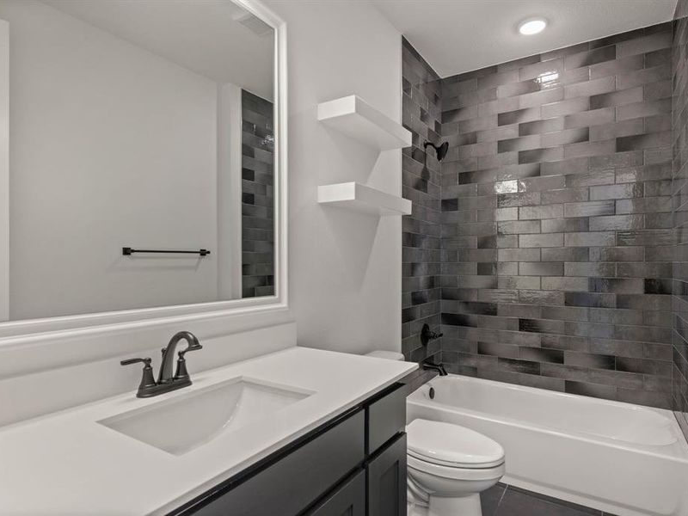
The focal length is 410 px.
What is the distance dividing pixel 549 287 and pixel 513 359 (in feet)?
1.81

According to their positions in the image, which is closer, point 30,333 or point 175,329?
point 30,333

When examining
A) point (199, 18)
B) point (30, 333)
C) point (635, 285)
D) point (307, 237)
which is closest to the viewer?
point (30, 333)

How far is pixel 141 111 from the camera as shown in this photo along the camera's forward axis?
1.17 metres

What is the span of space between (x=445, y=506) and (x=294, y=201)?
1.49 m

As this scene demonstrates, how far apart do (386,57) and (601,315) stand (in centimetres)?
207

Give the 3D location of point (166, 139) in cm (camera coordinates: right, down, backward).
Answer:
(-53, -35, -124)

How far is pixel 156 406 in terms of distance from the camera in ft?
3.28

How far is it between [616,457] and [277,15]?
2.45 metres

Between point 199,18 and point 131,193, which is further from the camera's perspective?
point 199,18

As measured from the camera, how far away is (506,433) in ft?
7.12

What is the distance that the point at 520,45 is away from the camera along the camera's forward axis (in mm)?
2683

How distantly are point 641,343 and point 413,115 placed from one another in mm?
2004

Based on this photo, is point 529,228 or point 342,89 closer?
point 342,89

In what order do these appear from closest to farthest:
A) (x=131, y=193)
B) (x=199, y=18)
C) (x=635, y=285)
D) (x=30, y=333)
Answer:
(x=30, y=333), (x=131, y=193), (x=199, y=18), (x=635, y=285)

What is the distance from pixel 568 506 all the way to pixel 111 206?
95.5 inches

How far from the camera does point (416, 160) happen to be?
9.03ft

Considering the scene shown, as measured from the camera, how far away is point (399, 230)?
2.51 metres

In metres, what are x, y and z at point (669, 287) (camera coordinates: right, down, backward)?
(1.91, 0.17, -2.35)

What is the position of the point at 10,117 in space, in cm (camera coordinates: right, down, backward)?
(-72, -30, -91)

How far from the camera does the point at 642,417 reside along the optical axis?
233cm

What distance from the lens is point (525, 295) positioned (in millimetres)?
2779

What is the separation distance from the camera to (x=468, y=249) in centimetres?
299
